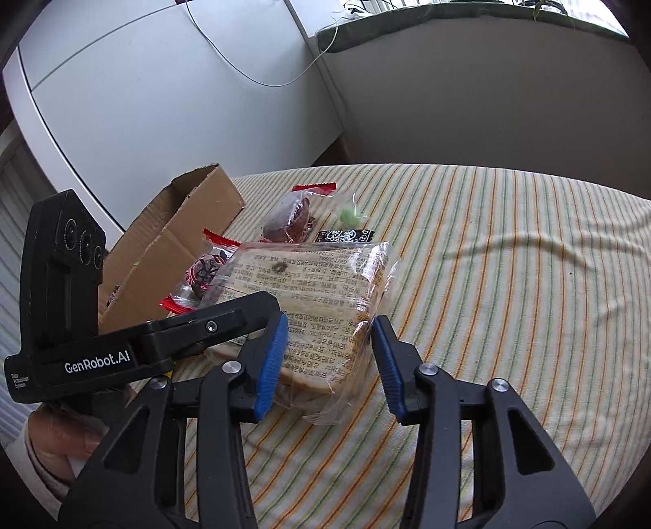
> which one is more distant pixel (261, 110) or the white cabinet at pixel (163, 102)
Pixel (261, 110)
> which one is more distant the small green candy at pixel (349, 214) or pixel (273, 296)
The small green candy at pixel (349, 214)
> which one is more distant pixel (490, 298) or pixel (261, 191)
Pixel (261, 191)
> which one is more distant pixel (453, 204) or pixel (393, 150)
Pixel (393, 150)
